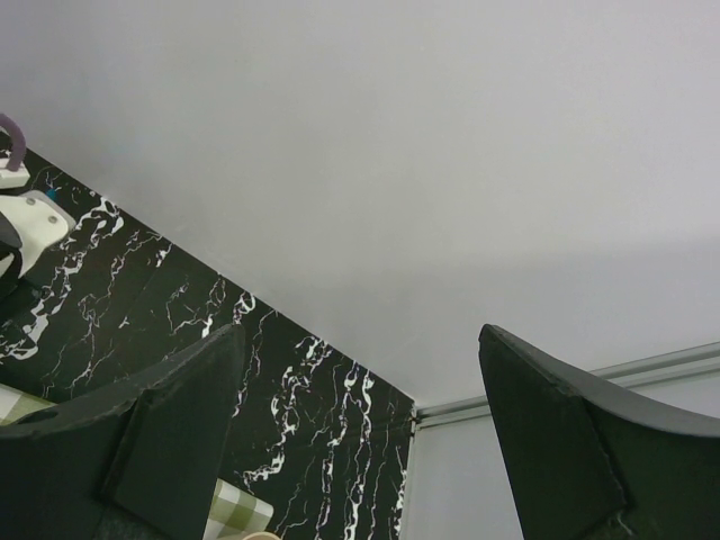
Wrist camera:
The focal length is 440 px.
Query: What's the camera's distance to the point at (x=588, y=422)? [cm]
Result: Roughly 7.7cm.
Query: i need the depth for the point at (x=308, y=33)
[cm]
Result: About 35.5cm from the camera.
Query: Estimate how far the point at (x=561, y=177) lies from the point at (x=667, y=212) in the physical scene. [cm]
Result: It's about 11.2cm.
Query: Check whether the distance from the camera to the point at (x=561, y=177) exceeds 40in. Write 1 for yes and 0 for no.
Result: 0
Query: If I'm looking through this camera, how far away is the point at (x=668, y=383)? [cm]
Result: Its depth is about 58.7cm.
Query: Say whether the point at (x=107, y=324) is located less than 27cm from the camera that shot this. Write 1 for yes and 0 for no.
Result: 0
